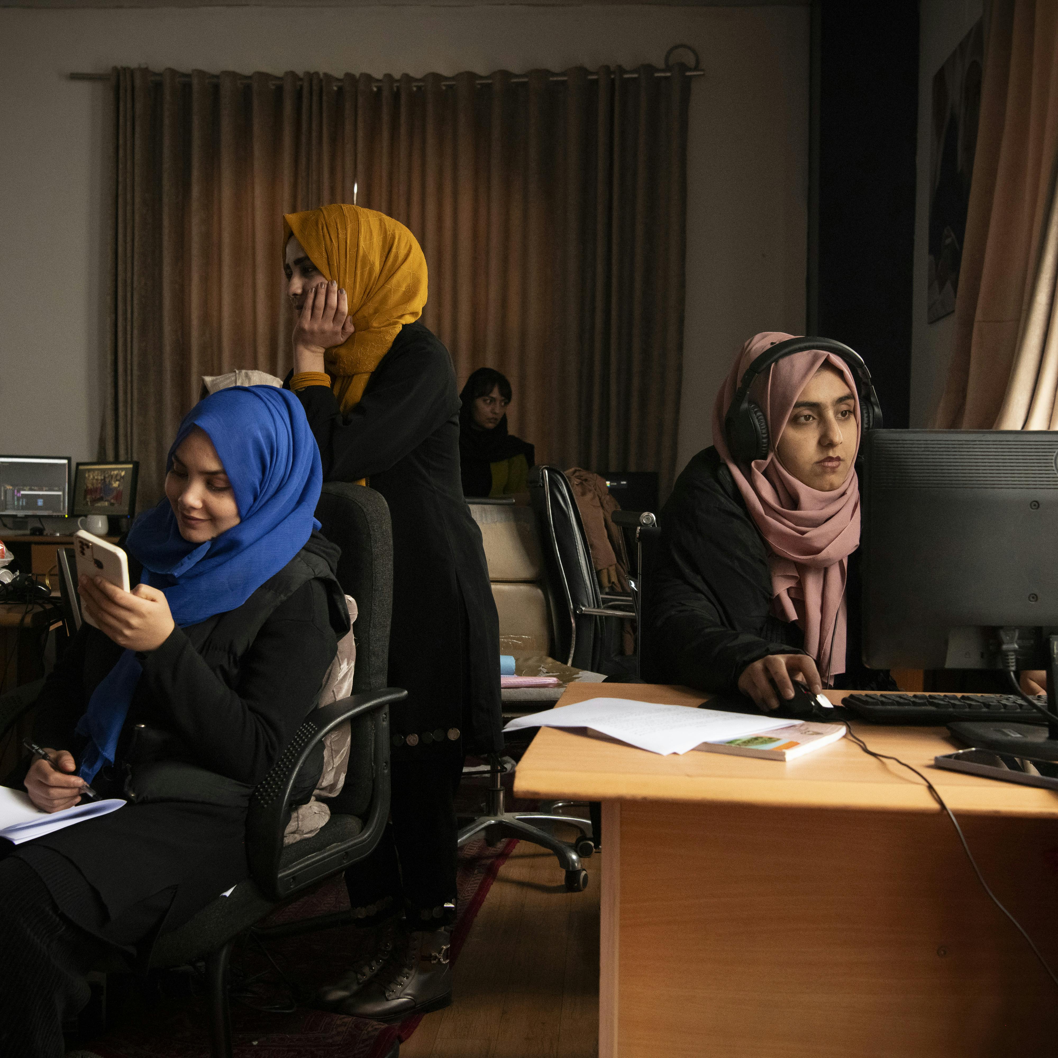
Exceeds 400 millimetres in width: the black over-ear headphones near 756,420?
no
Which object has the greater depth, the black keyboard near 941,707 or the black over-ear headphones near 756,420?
black over-ear headphones
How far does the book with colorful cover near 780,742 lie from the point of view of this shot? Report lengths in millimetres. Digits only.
1530
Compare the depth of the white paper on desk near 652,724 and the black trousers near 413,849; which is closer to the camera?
white paper on desk
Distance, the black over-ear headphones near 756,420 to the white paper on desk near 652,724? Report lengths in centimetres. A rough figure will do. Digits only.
58
